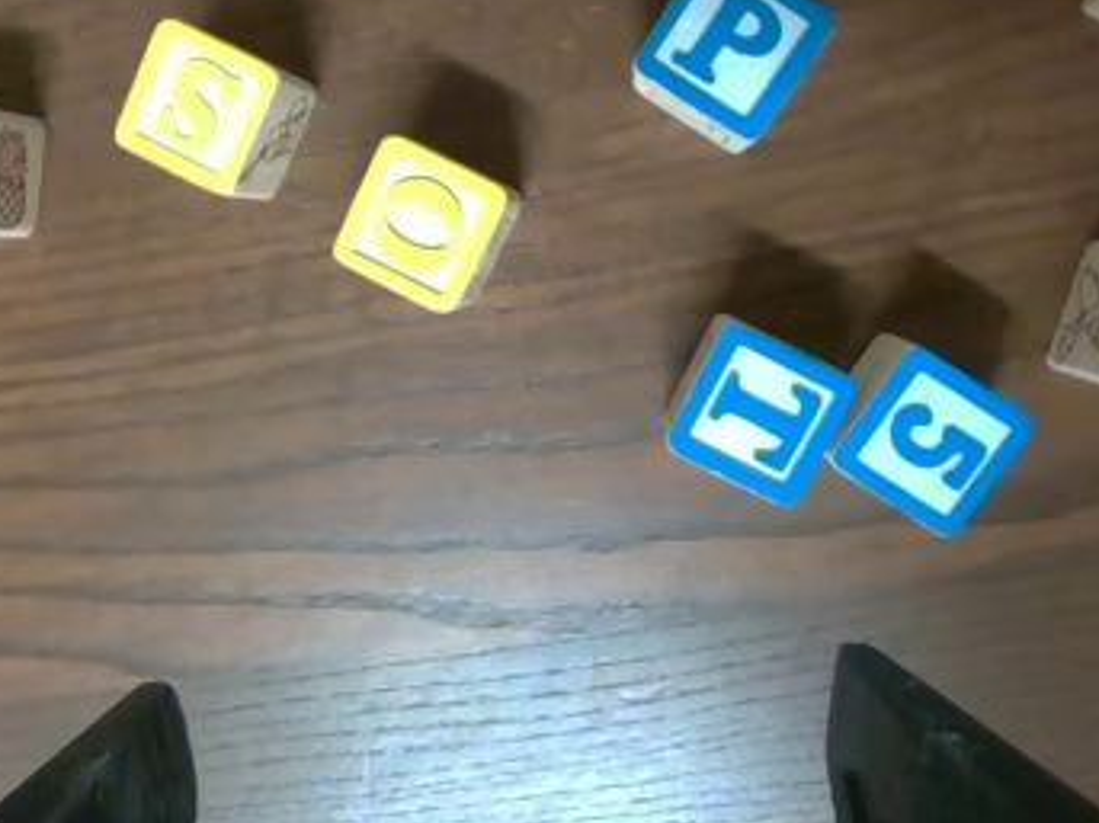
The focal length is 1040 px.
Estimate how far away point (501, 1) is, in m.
0.242
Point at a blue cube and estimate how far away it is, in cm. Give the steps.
Location: (735, 43)
Endpoints: (667, 9), (794, 90)
Apparent size = √((794 - 667)² + (90 - 9)²) = 151 px
Real size ≈ 3.0 cm
Distance from the camera = focal length · real size / apparent size = 1040 · 3.0 / 151 = 20.7 cm
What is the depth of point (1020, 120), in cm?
22.9
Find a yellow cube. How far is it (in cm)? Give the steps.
Location: (430, 216)
Endpoints: (355, 193), (493, 261)
Apparent size = √((493 - 355)² + (261 - 193)²) = 154 px
Real size ≈ 3.3 cm
Distance from the camera = focal length · real size / apparent size = 1040 · 3.3 / 154 = 22.3 cm
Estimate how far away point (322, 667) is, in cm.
27.0
